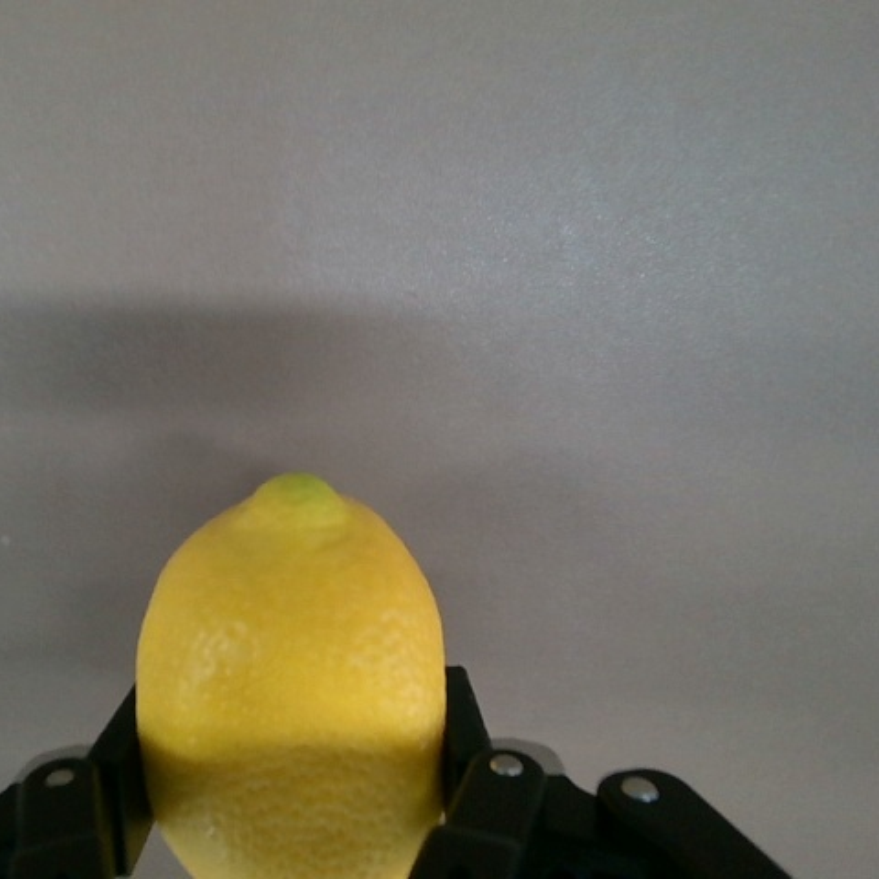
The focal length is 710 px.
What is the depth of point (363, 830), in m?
0.114
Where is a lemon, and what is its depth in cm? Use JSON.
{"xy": [293, 663], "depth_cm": 11.4}
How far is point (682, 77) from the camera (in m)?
0.187
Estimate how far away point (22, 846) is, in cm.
9.1
